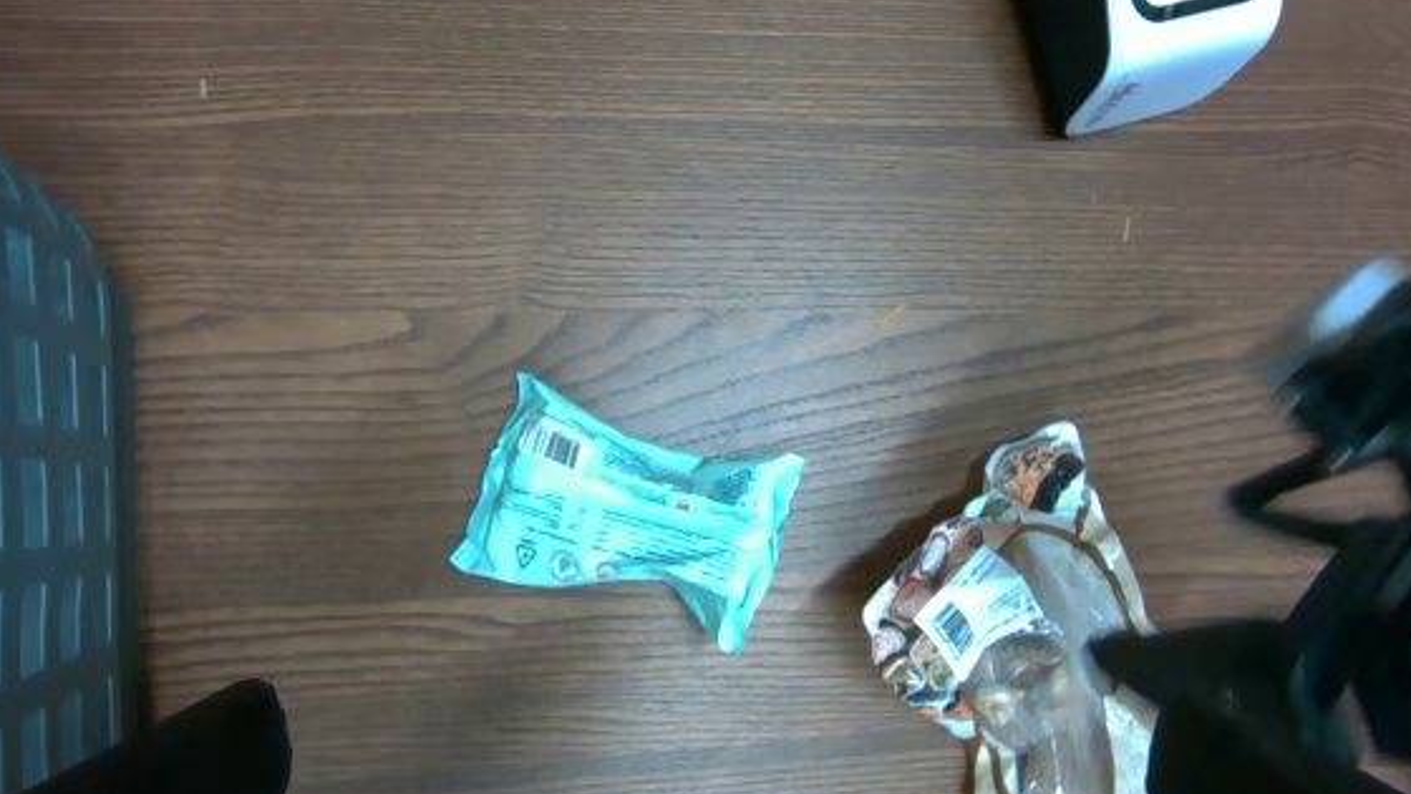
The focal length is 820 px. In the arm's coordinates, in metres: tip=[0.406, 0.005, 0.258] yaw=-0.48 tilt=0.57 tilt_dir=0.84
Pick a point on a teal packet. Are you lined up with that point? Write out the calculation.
Teal packet: pixel (605, 510)
Spot straight below the gripper: (609, 579)
Offset right in the image ≈ -0.002 m
Offset up in the image ≈ 0.027 m
Image right, in the arm's axes = (cos(yaw), sin(yaw)) = (cos(-0.48), sin(-0.48)) = (0.887, -0.462)
Image up, in the arm's axes = (-sin(yaw), cos(yaw)) = (0.462, 0.887)
Move = offset right × image right + offset up × image up = -0.002 × (0.887, -0.462) + 0.027 × (0.462, 0.887) = (0.011, 0.025) m
Target = tip + move = (0.406, 0.005) + (0.011, 0.025) = (0.417, 0.030) m
Distance to move = √(0.011² + 0.025²) = 0.027 m
Lined up (within 0.02 m)? 0.027 ≥ 0.02, so no
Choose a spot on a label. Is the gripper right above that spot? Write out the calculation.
Label: pixel (981, 608)
Spot straight below the gripper: (609, 579)
Offset right in the image ≈ 0.143 m
Offset up in the image ≈ -0.009 m
Image right, in the arm's axes = (cos(yaw), sin(yaw)) = (cos(-0.48), sin(-0.48)) = (0.887, -0.462)
Image up, in the arm's axes = (-sin(yaw), cos(yaw)) = (0.462, 0.887)
Move = offset right × image right + offset up × image up = 0.143 × (0.887, -0.462) + (-0.009) × (0.462, 0.887) = (0.123, -0.074) m
Target = tip + move = (0.406, 0.005) + (0.123, -0.074) = (0.529, -0.069) m
Distance to move = √(0.123² + (-0.074)²) = 0.144 m
Lined up (within 0.02 m)? 0.144 ≥ 0.02, so no
